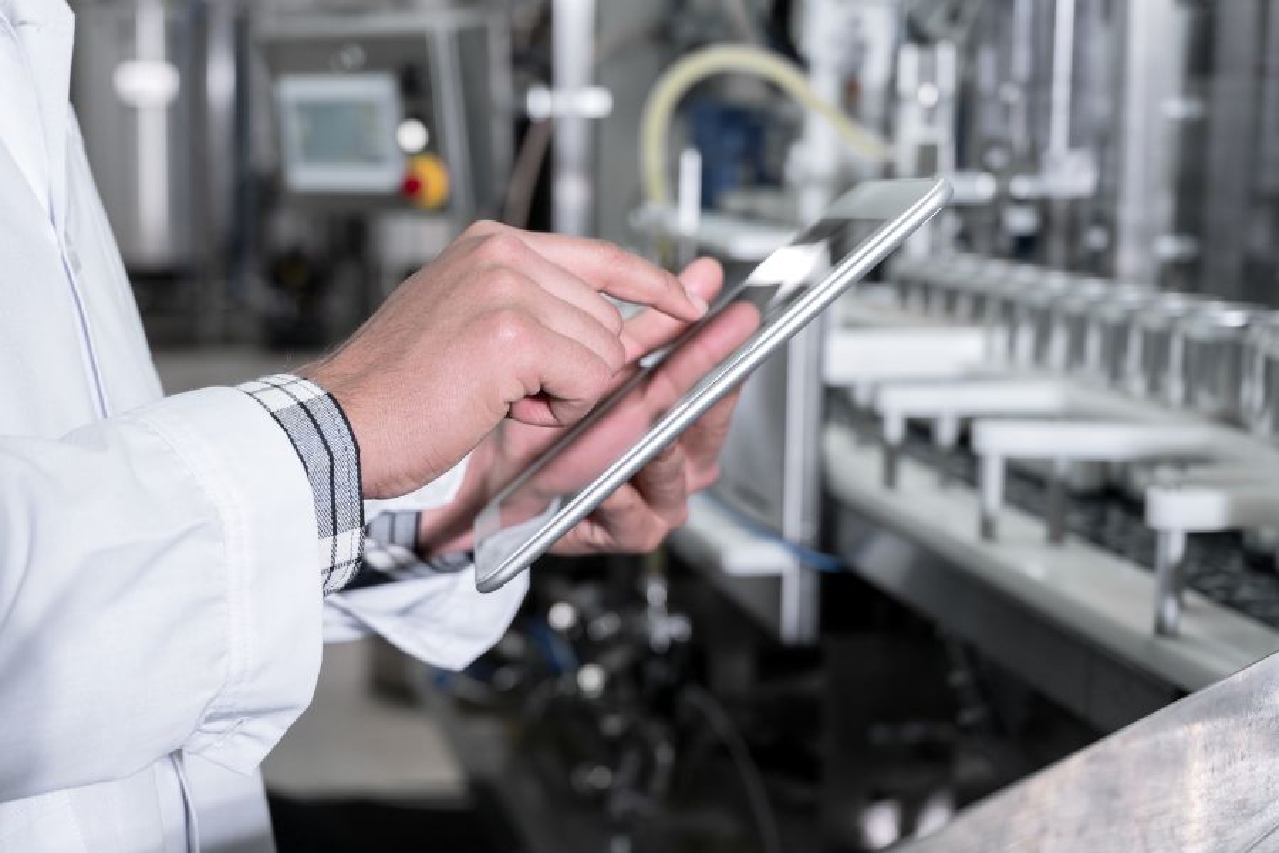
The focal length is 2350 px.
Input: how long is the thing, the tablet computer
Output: About 23 centimetres
